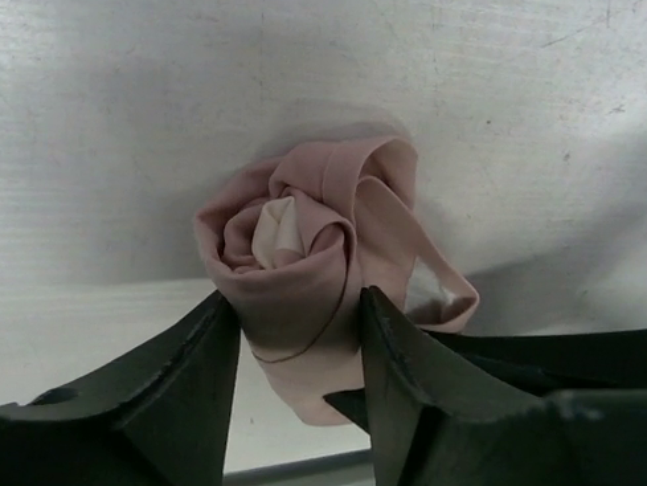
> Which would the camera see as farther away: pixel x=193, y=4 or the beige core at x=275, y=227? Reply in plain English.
That would be the beige core at x=275, y=227.
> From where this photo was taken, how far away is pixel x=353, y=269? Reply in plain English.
Its depth is about 5.2 in.
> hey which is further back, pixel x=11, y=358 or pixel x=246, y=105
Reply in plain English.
pixel x=11, y=358
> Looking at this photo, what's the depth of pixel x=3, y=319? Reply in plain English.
Maybe 5.8 in.
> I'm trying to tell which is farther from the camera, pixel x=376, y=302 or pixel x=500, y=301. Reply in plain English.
Pixel x=500, y=301.
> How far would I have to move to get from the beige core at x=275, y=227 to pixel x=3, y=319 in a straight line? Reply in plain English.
About 3.4 in, straight-line.
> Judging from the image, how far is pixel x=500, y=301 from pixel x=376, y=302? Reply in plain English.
They're about 4.2 in apart.
